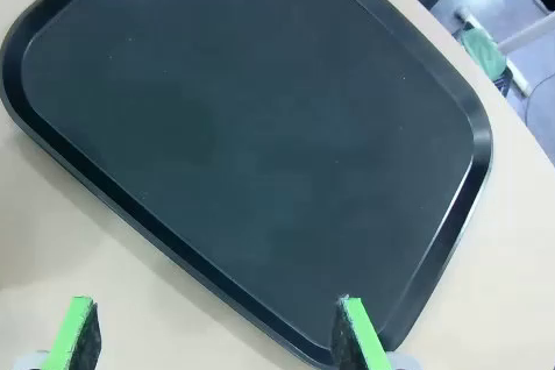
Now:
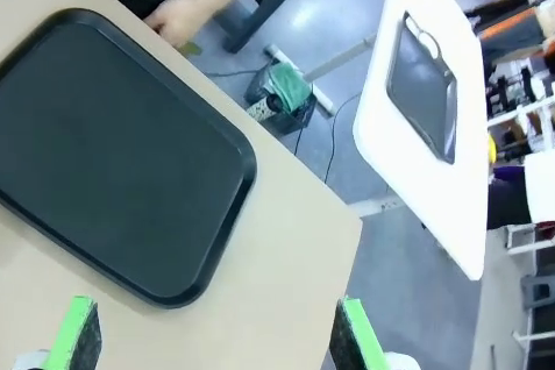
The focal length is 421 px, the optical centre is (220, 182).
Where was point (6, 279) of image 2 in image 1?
[65, 297]
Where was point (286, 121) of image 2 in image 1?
hidden
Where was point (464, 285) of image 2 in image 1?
out of view
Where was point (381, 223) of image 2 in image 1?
out of view
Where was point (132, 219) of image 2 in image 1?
[295, 215]
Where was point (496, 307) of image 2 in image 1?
out of view
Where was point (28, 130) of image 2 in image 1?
[128, 56]
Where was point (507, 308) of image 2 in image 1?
out of view
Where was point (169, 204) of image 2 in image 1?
[360, 193]
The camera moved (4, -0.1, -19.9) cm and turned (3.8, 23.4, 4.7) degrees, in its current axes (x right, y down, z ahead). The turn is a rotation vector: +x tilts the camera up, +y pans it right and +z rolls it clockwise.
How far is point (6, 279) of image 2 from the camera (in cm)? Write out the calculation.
In image 1: (65, 297)
Lens distortion: too large to triangulate
Depth by eye ~ 37.9 cm
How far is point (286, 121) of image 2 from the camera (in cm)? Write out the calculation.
In image 1: hidden, so can't triangulate
Depth by eye ~ 183.0 cm
